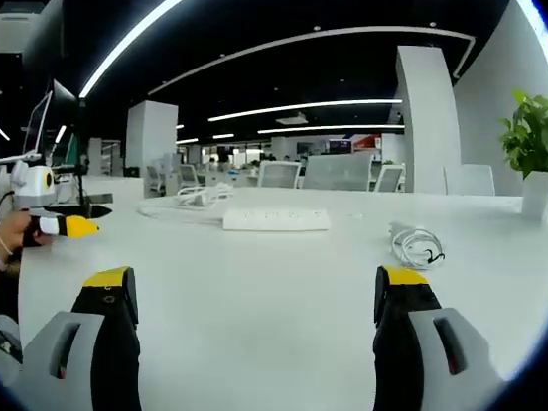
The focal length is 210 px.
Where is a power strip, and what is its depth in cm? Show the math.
Position in the image: (275, 218)
Edges: (223, 219), (330, 219)
Apparent span = 330 - 223 = 107 px
Real span: about 21.1 cm
Distance = focal length * real span / apparent span = 210 * 21.1 / 107 = 41.4 cm
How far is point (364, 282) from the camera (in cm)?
19.1
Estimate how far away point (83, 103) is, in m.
1.23
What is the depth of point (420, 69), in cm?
187.4
